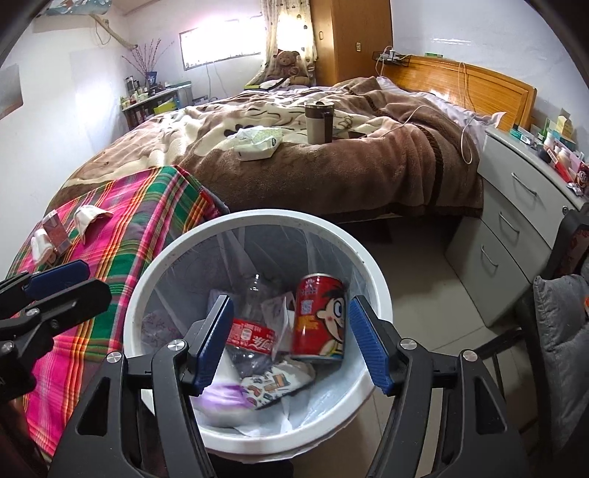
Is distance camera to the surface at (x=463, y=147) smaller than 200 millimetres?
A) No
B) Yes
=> A) No
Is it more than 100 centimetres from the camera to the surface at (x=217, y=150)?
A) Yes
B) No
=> B) No
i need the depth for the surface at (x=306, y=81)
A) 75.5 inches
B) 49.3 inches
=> A) 75.5 inches
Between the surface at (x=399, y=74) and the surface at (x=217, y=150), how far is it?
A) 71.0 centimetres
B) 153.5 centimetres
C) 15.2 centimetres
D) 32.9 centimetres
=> B) 153.5 centimetres
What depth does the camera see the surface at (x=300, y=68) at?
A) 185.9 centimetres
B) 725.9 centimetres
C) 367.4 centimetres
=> A) 185.9 centimetres
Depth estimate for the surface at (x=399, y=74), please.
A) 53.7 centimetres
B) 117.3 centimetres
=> B) 117.3 centimetres
